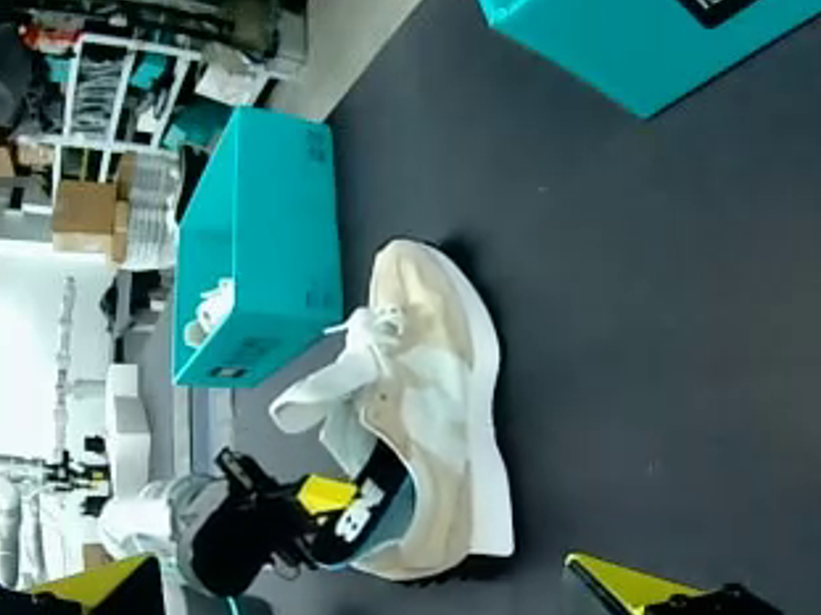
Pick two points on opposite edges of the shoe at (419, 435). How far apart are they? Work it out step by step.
Actual size ≈ 20.7 cm
Opposite edges: (354, 317), (485, 555)
Size in the image = √((485 - 354)² + (555 - 317)²) = 272 px
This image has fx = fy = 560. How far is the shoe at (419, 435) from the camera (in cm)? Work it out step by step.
Distance = focal length · actual size / size in the image = 560 · 20.7 / 272 = 42.6 cm
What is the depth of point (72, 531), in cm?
395.9
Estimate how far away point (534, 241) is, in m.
0.402
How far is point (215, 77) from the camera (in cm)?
326.6
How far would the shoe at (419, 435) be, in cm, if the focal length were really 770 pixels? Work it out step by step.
Distance = focal length · actual size / size in the image = 770 · 20.7 / 272 = 58.6 cm
